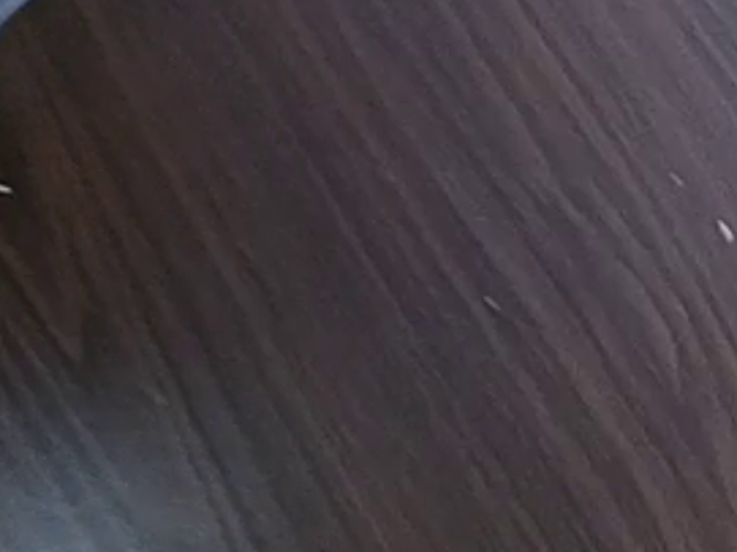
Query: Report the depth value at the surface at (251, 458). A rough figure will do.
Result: 25 cm
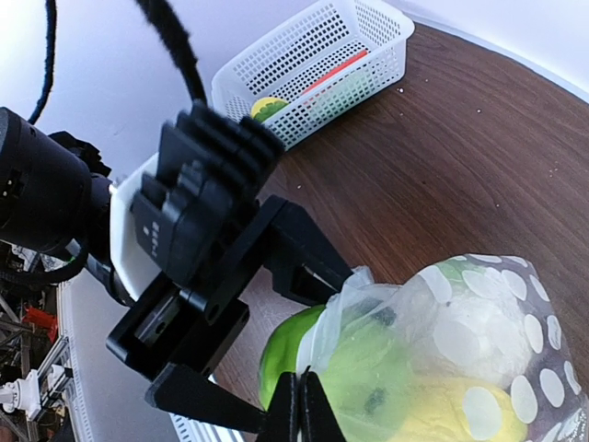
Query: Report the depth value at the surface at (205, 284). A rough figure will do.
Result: 13 cm
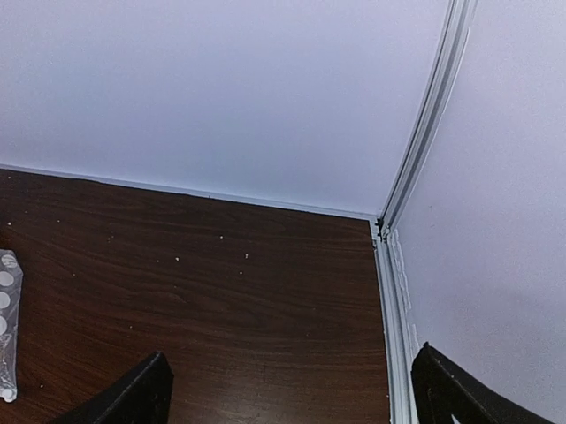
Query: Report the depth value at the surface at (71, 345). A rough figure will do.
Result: 31 cm
